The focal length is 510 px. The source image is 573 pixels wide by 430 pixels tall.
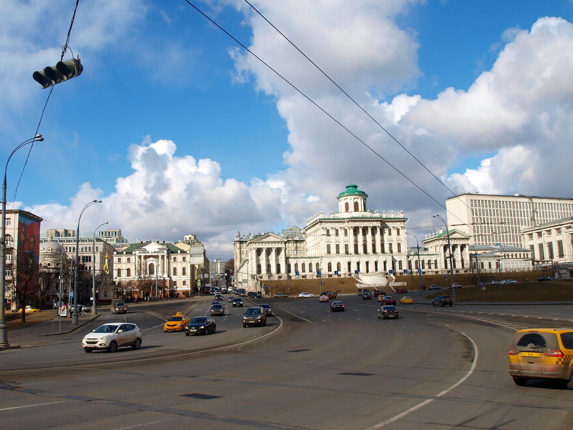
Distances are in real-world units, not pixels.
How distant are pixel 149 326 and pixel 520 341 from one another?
134 feet

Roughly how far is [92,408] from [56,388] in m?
3.18

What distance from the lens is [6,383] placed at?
13.7 m

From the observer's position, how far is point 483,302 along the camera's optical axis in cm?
6771

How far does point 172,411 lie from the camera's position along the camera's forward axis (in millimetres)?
9980

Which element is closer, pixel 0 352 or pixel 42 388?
pixel 42 388

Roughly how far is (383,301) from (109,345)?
48.9 m

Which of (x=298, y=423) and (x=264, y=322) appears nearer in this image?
(x=298, y=423)

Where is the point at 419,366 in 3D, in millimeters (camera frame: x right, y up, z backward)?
(4364, -5005, -16944)

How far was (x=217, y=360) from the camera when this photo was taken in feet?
65.7

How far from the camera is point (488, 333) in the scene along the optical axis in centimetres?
2816

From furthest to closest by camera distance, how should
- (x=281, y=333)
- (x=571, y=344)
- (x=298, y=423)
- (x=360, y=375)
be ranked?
(x=281, y=333) > (x=360, y=375) > (x=571, y=344) > (x=298, y=423)

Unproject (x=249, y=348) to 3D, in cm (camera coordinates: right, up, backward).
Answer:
(-180, -652, -2494)

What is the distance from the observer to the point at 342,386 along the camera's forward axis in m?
13.2

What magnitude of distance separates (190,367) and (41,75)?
1070cm

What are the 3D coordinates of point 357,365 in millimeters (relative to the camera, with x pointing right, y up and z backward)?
(2416, -5163, -17508)

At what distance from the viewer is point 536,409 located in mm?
10165

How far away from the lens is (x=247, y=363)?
61.7ft

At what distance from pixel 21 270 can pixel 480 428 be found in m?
78.0

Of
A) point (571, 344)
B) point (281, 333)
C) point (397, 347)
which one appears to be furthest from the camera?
point (281, 333)

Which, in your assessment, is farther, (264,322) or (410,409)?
(264,322)

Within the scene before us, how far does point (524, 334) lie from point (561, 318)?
2703 centimetres

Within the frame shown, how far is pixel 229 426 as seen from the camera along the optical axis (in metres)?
8.73
